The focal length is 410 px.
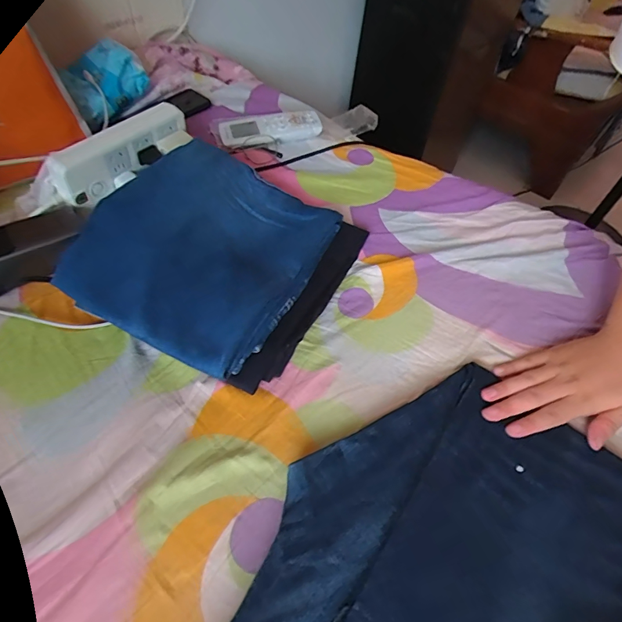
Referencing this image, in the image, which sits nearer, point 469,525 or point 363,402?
point 469,525

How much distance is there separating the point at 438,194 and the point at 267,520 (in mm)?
474

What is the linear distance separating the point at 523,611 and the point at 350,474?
0.157 meters

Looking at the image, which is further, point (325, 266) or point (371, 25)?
point (371, 25)

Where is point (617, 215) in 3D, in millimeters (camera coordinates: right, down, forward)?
(1059, -330, 1400)

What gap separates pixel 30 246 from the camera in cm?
43.7

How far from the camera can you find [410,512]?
1.129 feet

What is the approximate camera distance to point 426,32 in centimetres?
123.5

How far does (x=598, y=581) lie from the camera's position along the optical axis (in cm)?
31.3

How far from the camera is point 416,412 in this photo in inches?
15.57

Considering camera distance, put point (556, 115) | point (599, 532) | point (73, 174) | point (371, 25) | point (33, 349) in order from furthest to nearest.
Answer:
point (556, 115)
point (371, 25)
point (73, 174)
point (33, 349)
point (599, 532)

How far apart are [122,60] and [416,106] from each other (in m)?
1.071

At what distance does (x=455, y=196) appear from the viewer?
0.579 meters

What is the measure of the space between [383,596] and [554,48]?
1582mm

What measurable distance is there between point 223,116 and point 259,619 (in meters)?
0.640

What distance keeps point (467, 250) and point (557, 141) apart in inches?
44.03

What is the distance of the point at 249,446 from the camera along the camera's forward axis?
1.246 ft

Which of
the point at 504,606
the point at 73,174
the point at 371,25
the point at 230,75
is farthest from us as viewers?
the point at 371,25

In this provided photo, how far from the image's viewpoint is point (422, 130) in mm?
1452

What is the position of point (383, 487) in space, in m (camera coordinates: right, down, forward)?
(0.064, 0.155, 0.356)

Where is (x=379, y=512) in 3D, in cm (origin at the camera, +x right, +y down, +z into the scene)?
(5.8, 17.0, 34.3)

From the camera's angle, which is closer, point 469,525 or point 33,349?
point 469,525

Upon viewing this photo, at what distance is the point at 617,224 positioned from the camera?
4.593 feet
